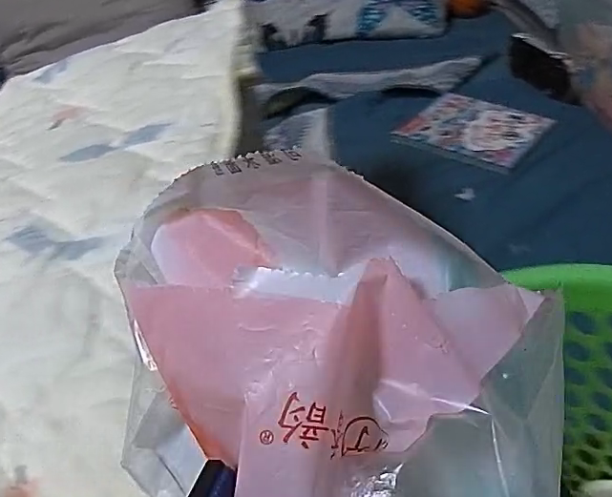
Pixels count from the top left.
Calculate the distance from the surface at (x=500, y=261) to the surface at (x=87, y=378). [centimeters] Return JSON. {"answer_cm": 54.4}
What is the depth value of the surface at (x=497, y=382), in centimeters? Return JSON. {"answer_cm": 8.7}
When you look at this photo, can you tell me which of the two, the surface at (x=595, y=287) or the surface at (x=500, y=261), is positioned farther away from the camera that took it? Return JSON. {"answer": "surface at (x=500, y=261)"}
How far from the camera would you say the surface at (x=249, y=276) is, in centimeters? Return JSON. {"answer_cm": 11.4}
Which is the more faraway one, the surface at (x=87, y=378) or the surface at (x=209, y=401)? Return JSON. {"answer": "surface at (x=87, y=378)"}
